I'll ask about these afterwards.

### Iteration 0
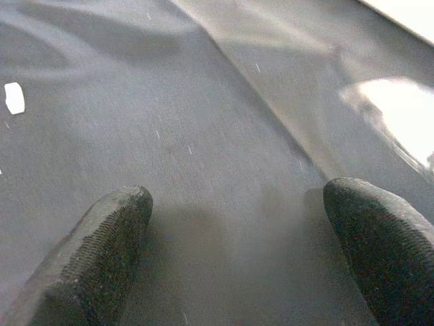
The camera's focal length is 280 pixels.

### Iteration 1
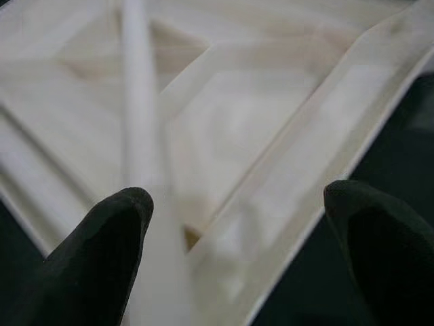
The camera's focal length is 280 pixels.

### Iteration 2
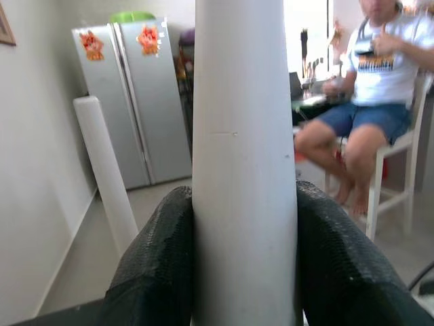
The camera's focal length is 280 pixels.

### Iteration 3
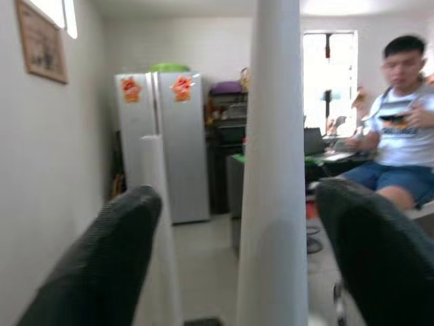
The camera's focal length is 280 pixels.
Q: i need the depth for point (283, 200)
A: Depth: 0.093 metres.
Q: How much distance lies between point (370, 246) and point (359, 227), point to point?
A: ~0.006 metres
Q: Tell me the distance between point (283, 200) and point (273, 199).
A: Roughly 0.003 metres in a straight line.
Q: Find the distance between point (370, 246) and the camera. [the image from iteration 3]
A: Roughly 0.071 metres from the viewpoint.
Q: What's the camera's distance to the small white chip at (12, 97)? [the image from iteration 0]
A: The camera is 0.147 metres from the small white chip at (12, 97).
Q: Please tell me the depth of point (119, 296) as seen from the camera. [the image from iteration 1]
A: Somewhere near 0.070 metres.
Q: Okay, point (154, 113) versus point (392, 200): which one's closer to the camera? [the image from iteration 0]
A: It looks like point (392, 200) is nearer.
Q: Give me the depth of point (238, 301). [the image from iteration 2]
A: It's about 0.070 metres away.
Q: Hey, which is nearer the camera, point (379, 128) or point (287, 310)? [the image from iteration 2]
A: Point (287, 310) is the nearer one.
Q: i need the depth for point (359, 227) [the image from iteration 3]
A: Depth: 0.076 metres.
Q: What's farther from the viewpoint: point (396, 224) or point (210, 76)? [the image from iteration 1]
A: That would be point (210, 76).
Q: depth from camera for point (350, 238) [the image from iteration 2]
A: Roughly 0.064 metres from the viewpoint.
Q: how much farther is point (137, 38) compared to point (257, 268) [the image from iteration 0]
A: My estimate is 0.083 metres.
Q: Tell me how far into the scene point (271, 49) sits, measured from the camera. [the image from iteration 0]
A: I'd estimate 0.170 metres.
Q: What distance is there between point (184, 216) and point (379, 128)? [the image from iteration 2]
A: Close to 1.234 metres.
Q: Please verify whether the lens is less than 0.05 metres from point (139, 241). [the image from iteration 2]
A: nope
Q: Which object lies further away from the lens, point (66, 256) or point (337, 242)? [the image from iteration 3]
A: I think point (337, 242).
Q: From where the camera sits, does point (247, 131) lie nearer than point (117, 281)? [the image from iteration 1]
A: nope
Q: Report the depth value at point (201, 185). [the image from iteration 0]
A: About 0.118 metres from the camera.
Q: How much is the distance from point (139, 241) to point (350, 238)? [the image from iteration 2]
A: I'd say 0.051 metres.
